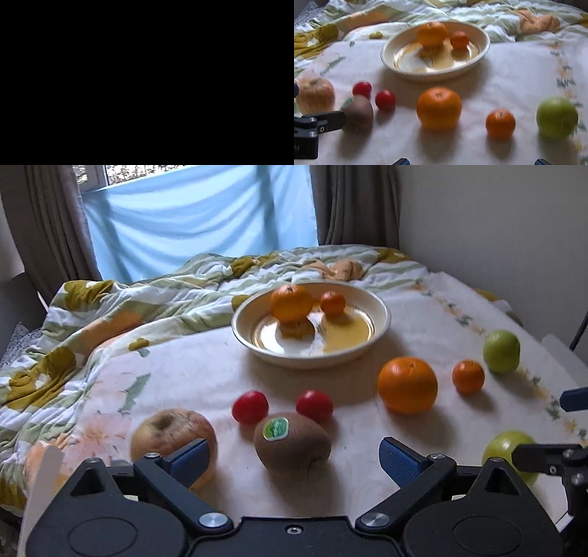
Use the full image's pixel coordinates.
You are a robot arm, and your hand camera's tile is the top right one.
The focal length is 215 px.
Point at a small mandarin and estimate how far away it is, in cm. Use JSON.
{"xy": [500, 123], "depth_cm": 24.6}
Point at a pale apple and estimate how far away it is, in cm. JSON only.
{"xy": [315, 95], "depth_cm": 25.4}
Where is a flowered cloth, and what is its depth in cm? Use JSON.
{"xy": [519, 72], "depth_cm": 35.2}
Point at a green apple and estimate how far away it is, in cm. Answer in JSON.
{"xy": [557, 117], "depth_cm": 23.0}
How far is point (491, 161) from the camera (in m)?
0.240
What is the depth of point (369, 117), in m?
0.263
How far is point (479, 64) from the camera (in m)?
0.369
